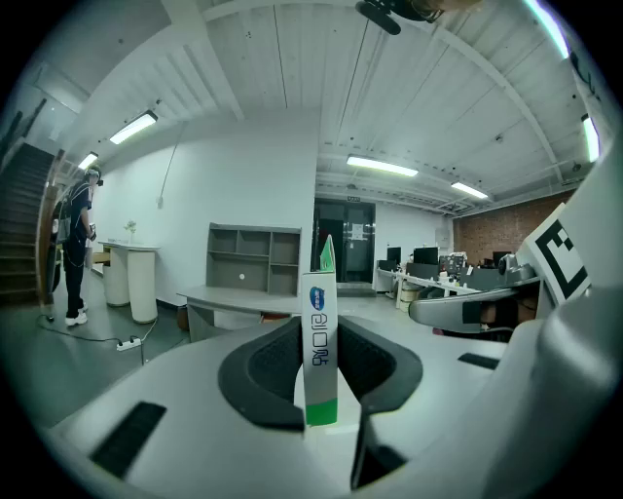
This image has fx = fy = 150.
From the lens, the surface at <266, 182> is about 1.36 metres away.
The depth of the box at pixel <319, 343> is 0.09 metres.
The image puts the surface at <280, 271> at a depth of 1.34 metres.
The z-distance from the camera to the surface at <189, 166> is 1.31 metres.
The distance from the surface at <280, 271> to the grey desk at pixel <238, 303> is 0.50 metres.
